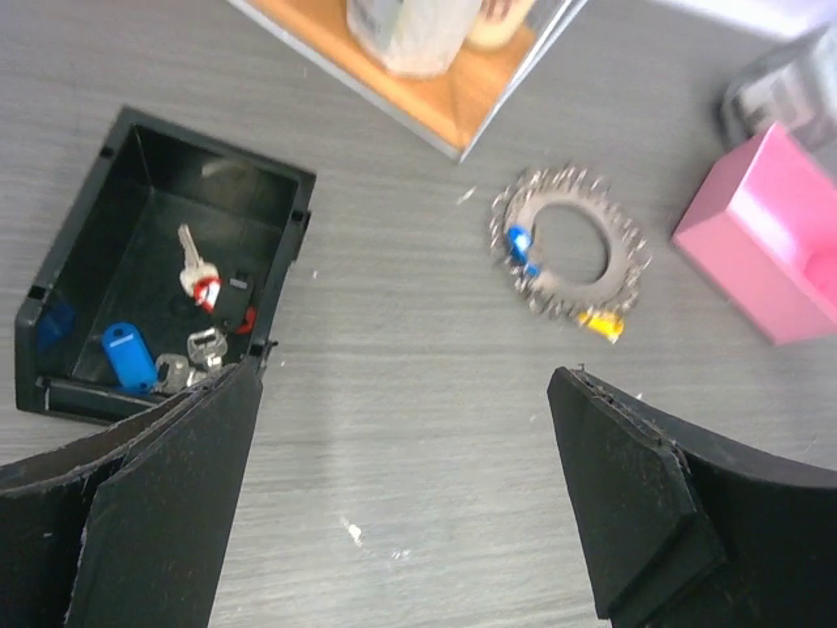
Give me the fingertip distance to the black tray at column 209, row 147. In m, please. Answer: 0.238
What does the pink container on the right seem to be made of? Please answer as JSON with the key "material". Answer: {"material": "plastic"}
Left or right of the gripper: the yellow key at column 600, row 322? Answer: right
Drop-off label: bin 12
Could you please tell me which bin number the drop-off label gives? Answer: Bin 12
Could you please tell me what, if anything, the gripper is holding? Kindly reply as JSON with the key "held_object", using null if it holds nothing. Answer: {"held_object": null}
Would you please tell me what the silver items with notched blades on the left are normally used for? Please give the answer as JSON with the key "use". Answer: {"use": "opening and closing locks"}
